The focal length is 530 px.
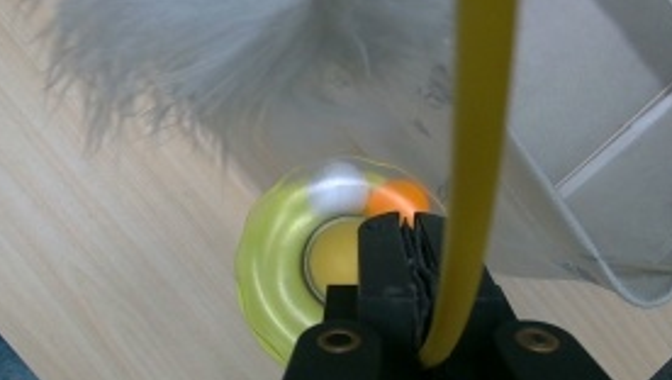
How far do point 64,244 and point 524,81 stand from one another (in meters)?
0.355

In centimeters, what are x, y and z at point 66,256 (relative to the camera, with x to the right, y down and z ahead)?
(-18.5, 4.7, 37.1)

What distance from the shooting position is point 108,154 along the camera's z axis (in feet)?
1.247

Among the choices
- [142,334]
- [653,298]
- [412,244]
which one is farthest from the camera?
[142,334]

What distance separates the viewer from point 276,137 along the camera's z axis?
38.9 cm

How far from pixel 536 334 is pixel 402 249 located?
3.4 cm

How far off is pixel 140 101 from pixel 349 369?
0.358m

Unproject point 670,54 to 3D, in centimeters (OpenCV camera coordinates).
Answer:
(26.6, -10.7, 41.4)

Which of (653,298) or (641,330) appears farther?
(641,330)

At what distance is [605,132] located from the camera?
15.95 inches

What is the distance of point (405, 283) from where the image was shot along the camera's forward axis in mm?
85

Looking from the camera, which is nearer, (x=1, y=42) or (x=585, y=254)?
(x=585, y=254)

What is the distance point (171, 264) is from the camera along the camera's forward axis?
14.78 inches

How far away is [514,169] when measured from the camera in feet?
0.678

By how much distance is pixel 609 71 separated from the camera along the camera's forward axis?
16.13 inches

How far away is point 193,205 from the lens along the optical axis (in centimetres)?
38.1

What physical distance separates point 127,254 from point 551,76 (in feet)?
1.115

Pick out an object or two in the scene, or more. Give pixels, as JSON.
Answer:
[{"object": "yellow stick", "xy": [478, 115]}]
